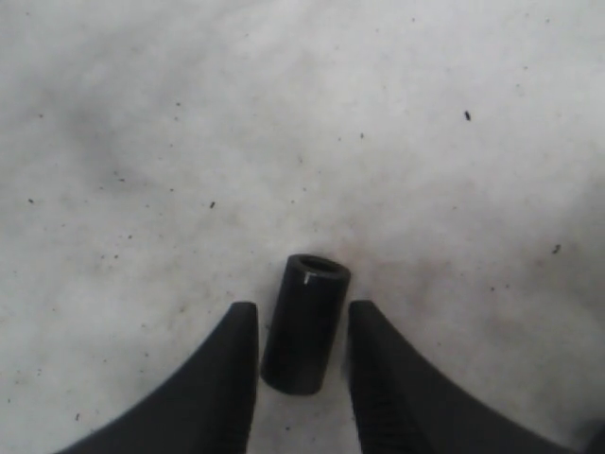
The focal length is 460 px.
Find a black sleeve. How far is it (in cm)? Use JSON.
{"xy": [305, 326], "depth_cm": 12.0}
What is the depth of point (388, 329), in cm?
9.9
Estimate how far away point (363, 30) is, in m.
0.125
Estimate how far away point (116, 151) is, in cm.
13.3
